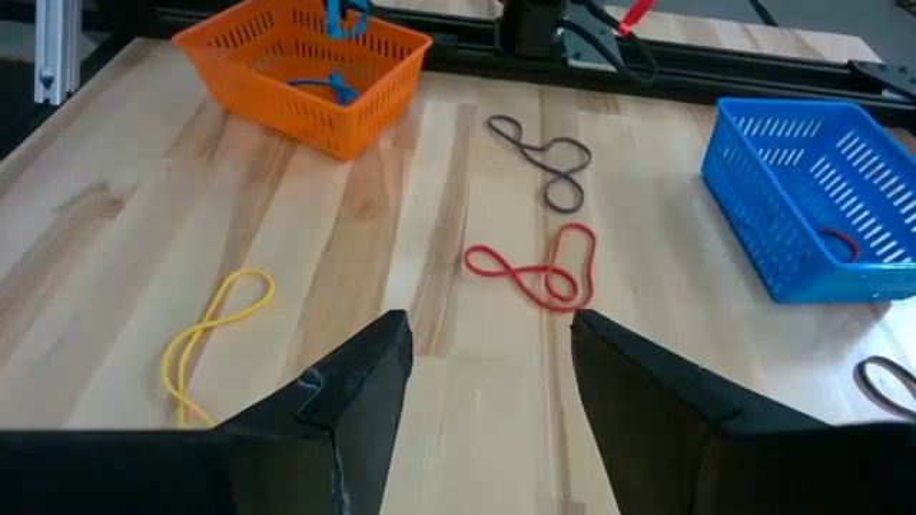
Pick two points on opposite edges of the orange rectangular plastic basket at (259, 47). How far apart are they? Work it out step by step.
Real size ~ 16.1 cm
Edges: (185, 31), (407, 104)
Size in the image = sqrt((407 - 185)**2 + (104 - 31)**2) = 234 px
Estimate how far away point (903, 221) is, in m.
0.303
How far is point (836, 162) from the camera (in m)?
0.347
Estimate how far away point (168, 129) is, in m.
0.347
